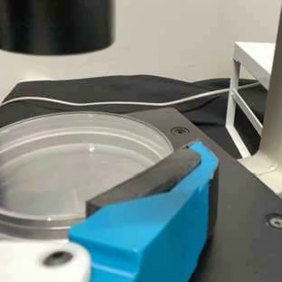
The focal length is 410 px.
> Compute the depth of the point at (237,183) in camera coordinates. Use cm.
Approx. 20.8 cm.
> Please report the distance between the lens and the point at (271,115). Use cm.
Approx. 23.4 cm.
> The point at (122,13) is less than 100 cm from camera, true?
Yes.
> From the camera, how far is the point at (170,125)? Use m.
Approx. 0.269 m.
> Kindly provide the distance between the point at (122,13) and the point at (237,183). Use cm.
Approx. 67.0 cm.
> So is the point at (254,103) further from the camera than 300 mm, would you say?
Yes.
